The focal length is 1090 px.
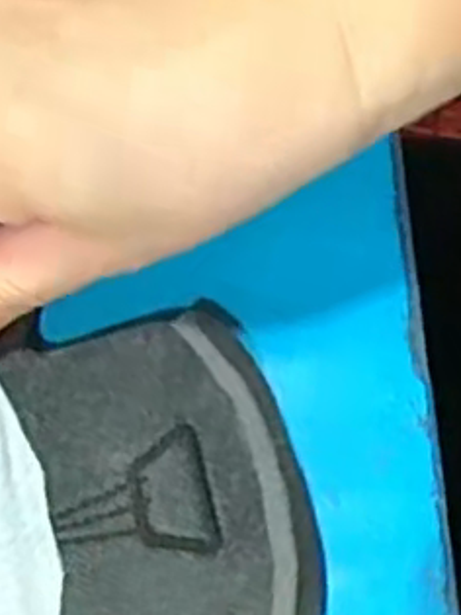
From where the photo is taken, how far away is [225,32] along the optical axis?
21.8 cm

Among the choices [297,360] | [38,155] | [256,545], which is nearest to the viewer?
[38,155]

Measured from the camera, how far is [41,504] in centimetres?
25.8

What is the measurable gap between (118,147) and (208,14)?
33 millimetres

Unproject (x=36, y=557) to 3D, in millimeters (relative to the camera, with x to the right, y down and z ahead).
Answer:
(-42, 55, 253)

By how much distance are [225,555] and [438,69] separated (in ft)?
0.385

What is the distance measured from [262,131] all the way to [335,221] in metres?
0.077

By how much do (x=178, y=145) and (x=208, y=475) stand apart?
0.267 feet

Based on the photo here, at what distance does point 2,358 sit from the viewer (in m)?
0.276

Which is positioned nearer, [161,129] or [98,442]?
[161,129]

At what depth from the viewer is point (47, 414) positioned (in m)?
0.268

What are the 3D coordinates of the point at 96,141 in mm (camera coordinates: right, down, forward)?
(-26, -33, 216)

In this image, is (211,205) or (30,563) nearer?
(211,205)

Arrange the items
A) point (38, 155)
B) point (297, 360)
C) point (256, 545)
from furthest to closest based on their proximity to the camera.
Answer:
1. point (297, 360)
2. point (256, 545)
3. point (38, 155)

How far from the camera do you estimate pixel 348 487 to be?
26.6 centimetres

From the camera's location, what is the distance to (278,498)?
258 mm

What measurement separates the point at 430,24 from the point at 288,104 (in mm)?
35

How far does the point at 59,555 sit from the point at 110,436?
0.028 m

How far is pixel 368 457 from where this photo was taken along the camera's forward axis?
0.875ft

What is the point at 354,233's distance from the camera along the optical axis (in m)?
0.290

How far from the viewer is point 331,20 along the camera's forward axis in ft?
0.705

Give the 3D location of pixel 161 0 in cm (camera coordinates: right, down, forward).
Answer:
(-1.5, -6.4, 22.2)

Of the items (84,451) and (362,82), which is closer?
(362,82)
